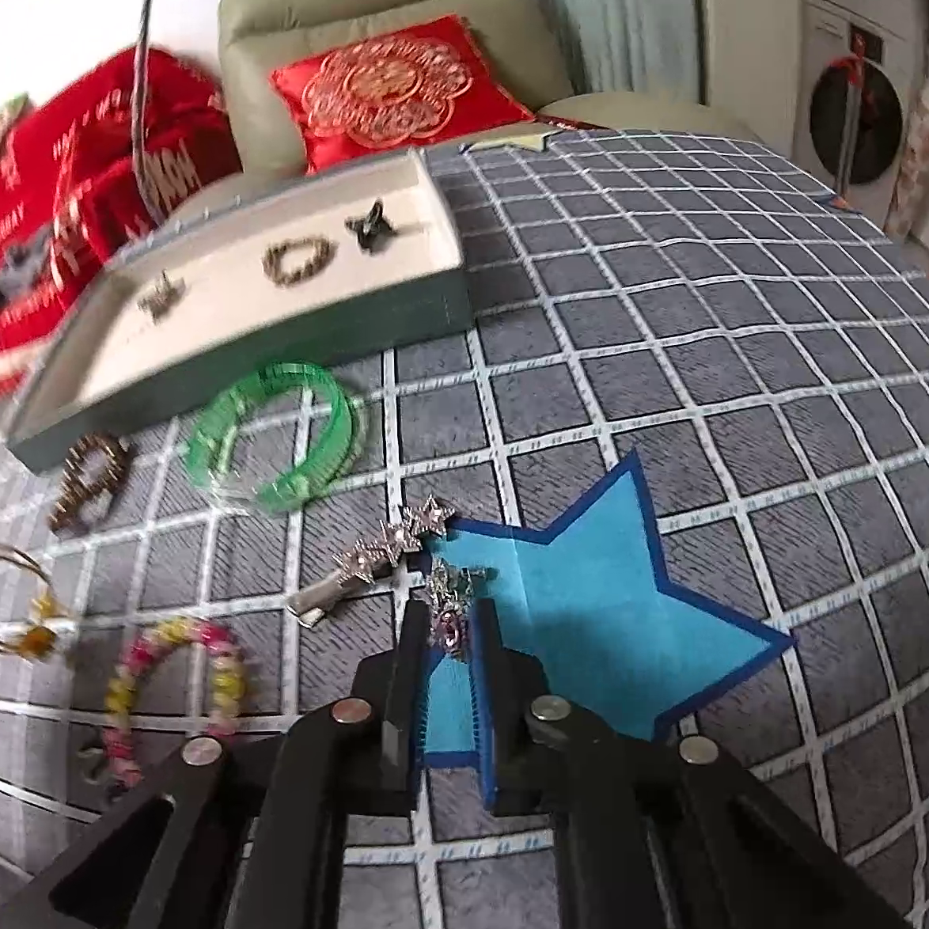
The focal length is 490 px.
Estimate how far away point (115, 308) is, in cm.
32.9
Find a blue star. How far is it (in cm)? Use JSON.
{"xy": [622, 640], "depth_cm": 13.2}
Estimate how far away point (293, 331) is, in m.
0.197
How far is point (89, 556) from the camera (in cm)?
18.9
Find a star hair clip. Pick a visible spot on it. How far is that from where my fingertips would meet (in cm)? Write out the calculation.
Where the fingertips would meet: at (448, 628), depth ≈ 12.9 cm
Star hair clip: at (376, 555), depth ≈ 15.6 cm
Forward = object depth − fingertip depth = 15.6 − 12.9 = 2.7 cm
Right of the fingertips ≈ -2.3 cm
Down from the fingertips ≈ -1.7 cm
Distance = √(forward² + right² + down²) = √(2.7² + (-2.3)² + (-1.7)²) = 3.9 cm
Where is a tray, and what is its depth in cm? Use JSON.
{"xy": [116, 373], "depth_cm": 26.7}
